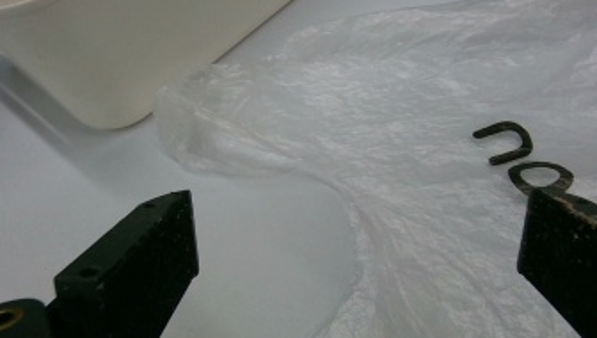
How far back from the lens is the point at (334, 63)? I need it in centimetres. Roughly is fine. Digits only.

26

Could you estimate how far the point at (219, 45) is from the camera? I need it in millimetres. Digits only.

273

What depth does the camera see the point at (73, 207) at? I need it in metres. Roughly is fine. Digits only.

0.23

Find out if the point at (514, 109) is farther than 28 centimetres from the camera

no

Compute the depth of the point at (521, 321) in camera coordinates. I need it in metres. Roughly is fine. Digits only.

0.15

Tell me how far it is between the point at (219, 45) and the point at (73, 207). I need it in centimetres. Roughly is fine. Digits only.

14

